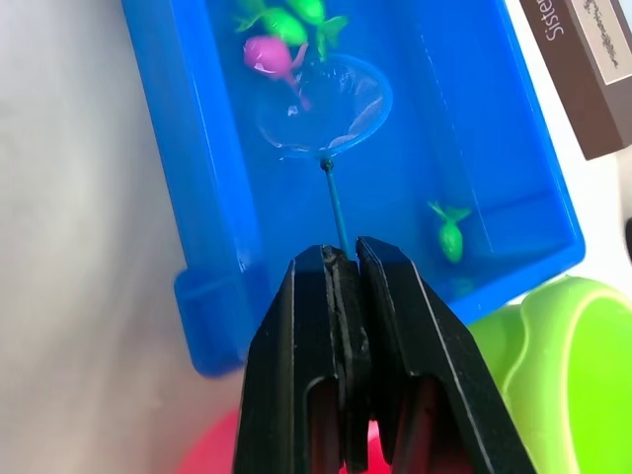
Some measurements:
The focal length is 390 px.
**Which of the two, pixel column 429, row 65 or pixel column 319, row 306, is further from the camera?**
pixel column 429, row 65

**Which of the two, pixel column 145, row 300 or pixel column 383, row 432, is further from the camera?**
pixel column 145, row 300

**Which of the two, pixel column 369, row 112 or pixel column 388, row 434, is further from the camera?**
pixel column 369, row 112

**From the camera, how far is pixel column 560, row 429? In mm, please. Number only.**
124

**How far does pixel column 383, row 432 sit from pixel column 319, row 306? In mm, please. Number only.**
23

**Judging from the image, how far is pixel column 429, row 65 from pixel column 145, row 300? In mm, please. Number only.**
208

